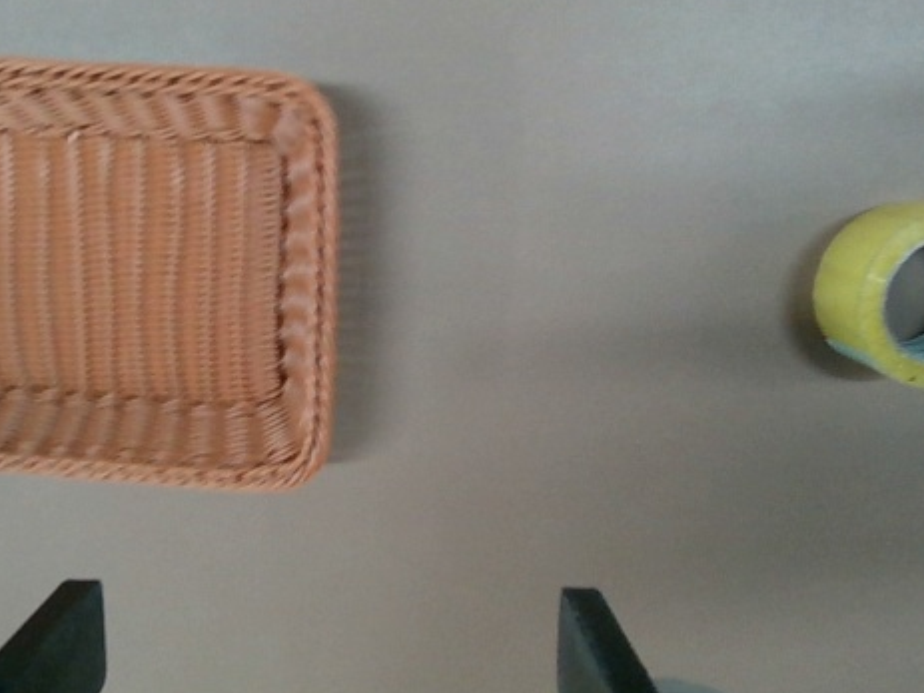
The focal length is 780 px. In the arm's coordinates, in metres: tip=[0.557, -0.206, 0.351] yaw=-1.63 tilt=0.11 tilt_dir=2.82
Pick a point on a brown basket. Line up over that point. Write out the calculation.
Brown basket: at (30, 266)
Spot straight below the gripper: (381, 324)
Gap right in the picture ≈ -0.230 m
Gap up in the picture ≈ 0.042 m
Picture right, in the arm's axes = (cos(yaw), sin(yaw)) = (cos(-1.63), sin(-1.63)) = (-0.059, -0.998)
Picture up, in the arm's axes = (-sin(yaw), cos(yaw)) = (0.998, -0.059)
Move = gap right × picture right + gap up × picture up = -0.230 × (-0.059, -0.998) + 0.042 × (0.998, -0.059) = (0.055, 0.227) m
Target = tip + move = (0.557, -0.206) + (0.055, 0.227) = (0.612, 0.021) m
Length of the move = √(0.055² + 0.227²) = 0.234 m
Lined up before the move (within 0.02 m)? 0.234 ≥ 0.02, so no
